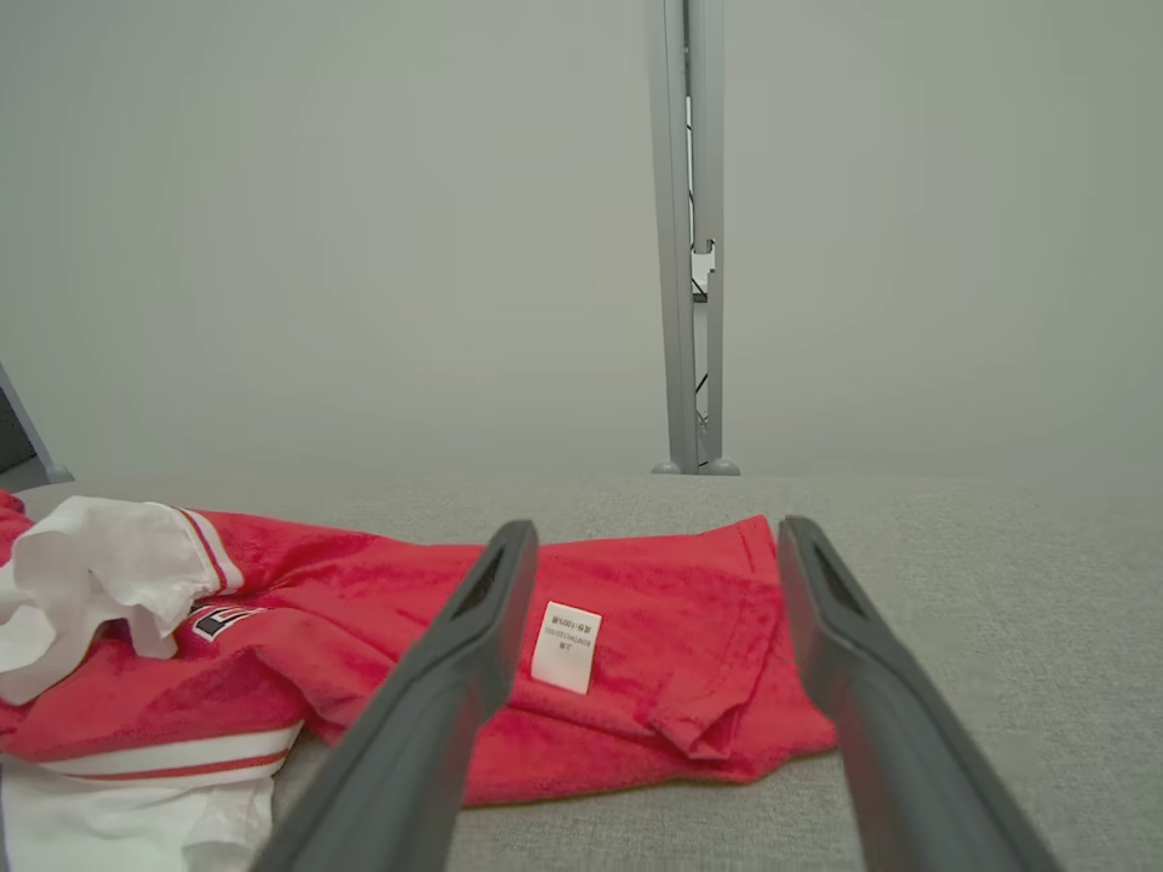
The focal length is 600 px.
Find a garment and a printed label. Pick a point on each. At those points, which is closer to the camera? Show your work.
Garment: at (167, 698), depth ≈ 19.9 cm
Printed label: at (566, 643), depth ≈ 22.9 cm
Depths: 19.9 < 22.9
Answer: garment
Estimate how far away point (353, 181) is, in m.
0.64
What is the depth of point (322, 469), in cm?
80.4
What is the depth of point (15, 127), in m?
0.65
